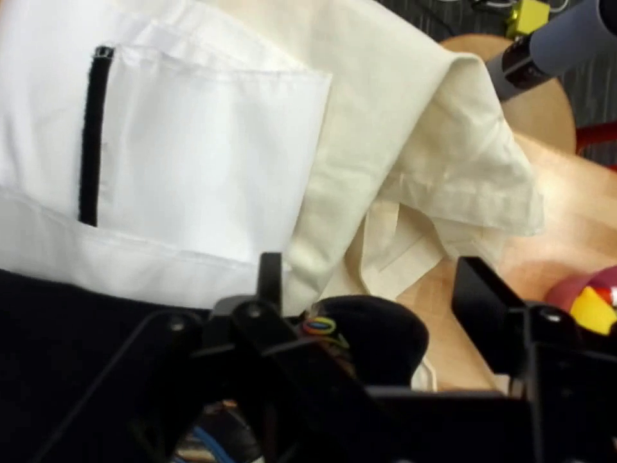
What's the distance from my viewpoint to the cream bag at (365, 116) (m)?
0.293 meters

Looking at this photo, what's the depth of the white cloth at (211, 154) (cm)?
26.6 centimeters

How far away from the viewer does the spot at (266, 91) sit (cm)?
27.6 centimeters

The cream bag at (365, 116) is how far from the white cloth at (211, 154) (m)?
0.098 meters

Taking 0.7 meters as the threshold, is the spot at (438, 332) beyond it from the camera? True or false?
false

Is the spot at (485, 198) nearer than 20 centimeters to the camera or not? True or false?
false

